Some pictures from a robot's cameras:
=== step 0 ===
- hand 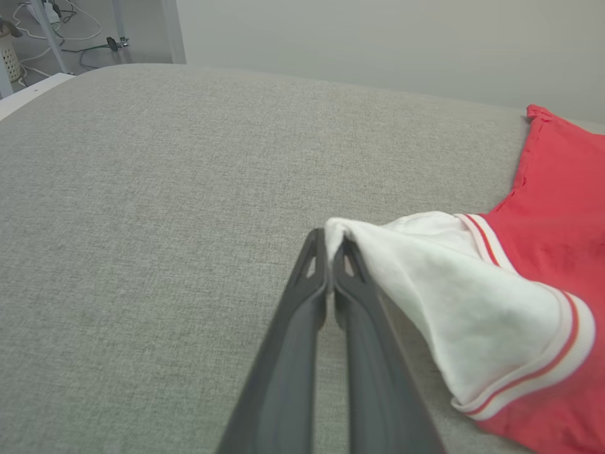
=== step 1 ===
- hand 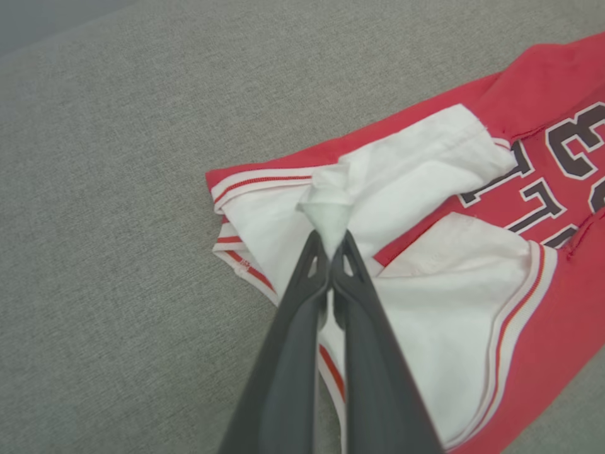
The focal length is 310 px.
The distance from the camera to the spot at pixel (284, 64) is twenty-two centimetres.
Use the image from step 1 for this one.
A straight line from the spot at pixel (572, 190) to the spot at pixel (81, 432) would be thirty-two centimetres long.
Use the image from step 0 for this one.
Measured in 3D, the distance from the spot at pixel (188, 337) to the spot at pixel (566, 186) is thirty-one centimetres.
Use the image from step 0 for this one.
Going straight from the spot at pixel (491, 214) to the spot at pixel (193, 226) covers twenty-one centimetres.
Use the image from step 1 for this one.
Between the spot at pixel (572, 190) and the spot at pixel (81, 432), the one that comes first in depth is the spot at pixel (81, 432).
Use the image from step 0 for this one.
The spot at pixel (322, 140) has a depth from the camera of twenty-seven centimetres.
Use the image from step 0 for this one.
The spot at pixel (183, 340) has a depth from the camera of sixteen centimetres.
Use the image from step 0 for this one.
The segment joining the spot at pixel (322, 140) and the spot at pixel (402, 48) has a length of forty centimetres.
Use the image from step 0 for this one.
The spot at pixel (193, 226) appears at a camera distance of twenty centimetres.
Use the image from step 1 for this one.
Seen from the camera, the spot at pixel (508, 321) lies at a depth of sixteen centimetres.
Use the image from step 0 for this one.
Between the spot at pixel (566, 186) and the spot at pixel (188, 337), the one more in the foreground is the spot at pixel (188, 337).
